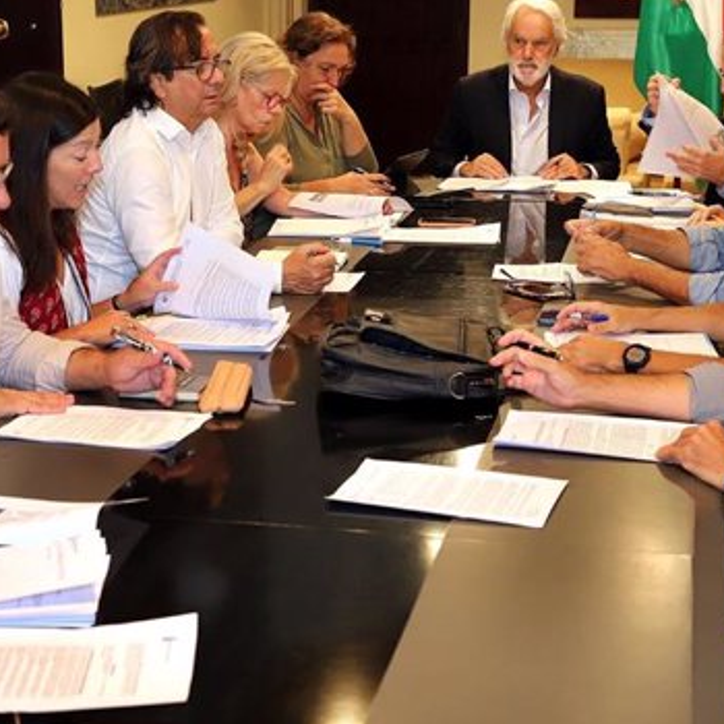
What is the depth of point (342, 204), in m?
4.805
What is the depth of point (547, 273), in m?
3.740
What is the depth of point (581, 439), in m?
2.449
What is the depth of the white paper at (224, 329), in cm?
311.1
